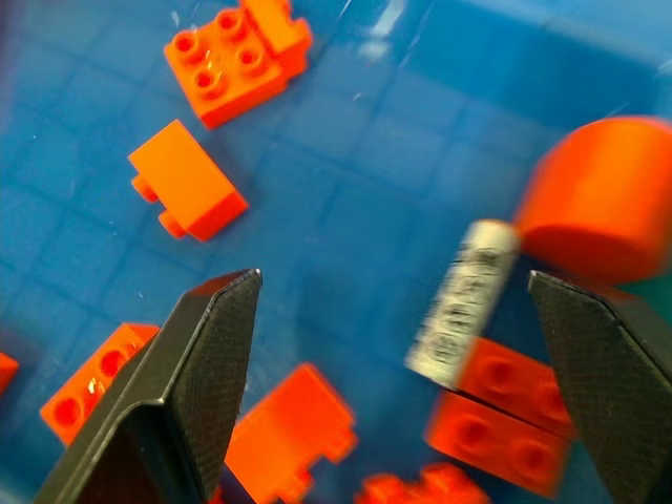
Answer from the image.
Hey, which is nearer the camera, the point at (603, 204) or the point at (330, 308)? The point at (603, 204)
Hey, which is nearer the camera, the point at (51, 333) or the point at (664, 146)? The point at (664, 146)
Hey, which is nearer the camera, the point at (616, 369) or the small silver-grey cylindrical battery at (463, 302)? The point at (616, 369)
